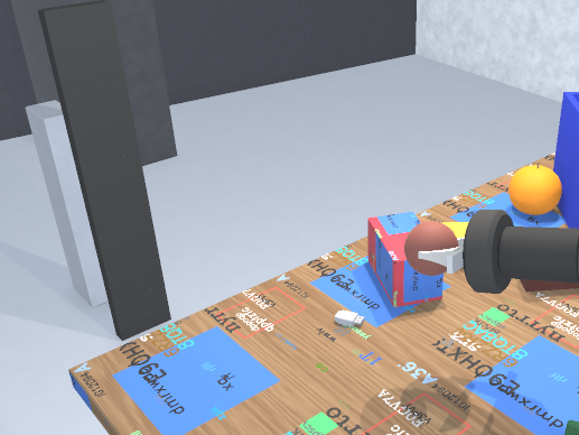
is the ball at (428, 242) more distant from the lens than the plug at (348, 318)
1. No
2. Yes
1.
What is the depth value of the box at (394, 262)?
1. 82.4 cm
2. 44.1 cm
1.
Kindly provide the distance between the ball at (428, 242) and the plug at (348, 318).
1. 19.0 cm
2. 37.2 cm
1.
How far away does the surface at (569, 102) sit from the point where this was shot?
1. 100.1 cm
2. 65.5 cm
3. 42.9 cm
1.
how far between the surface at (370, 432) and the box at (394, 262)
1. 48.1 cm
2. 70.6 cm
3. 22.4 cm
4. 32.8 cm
3.
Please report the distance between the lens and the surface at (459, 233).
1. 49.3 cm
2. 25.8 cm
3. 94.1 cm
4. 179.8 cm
3.
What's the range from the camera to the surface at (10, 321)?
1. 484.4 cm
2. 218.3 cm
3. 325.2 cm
2.
